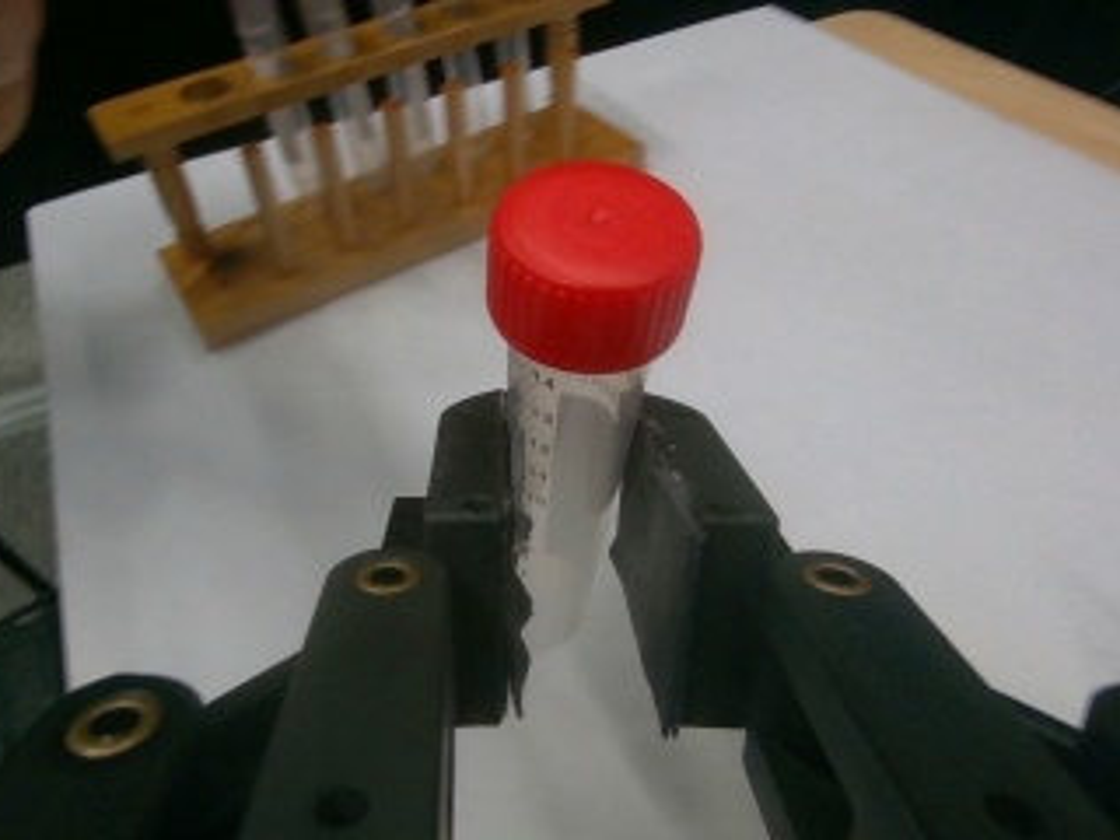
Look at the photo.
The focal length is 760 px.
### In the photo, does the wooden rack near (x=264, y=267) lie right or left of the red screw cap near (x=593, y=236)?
left

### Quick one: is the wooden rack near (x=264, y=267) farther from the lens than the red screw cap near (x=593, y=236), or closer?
farther

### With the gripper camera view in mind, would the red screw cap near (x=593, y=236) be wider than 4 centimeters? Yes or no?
no

